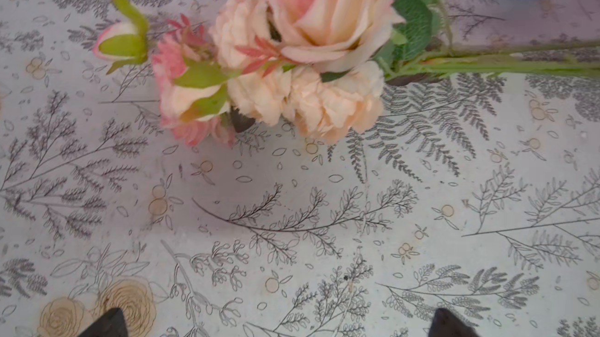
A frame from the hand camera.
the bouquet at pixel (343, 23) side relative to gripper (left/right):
Right
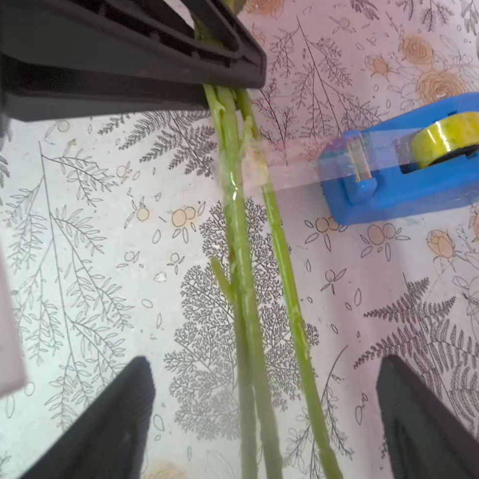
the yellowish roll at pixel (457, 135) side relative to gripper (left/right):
Right
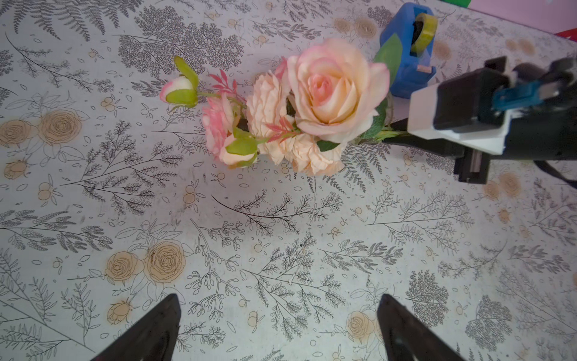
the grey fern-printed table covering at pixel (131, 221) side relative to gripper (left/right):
Left
